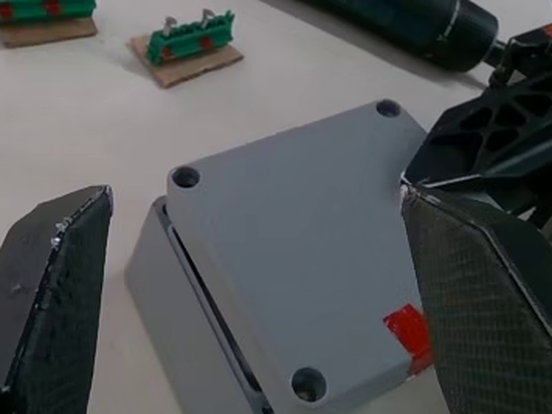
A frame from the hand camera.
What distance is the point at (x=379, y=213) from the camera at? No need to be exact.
approximately 17 cm
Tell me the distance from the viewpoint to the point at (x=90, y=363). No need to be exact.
approximately 8 cm
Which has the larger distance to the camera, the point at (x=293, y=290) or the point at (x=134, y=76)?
the point at (x=134, y=76)
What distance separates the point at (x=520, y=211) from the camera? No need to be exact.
approximately 18 cm
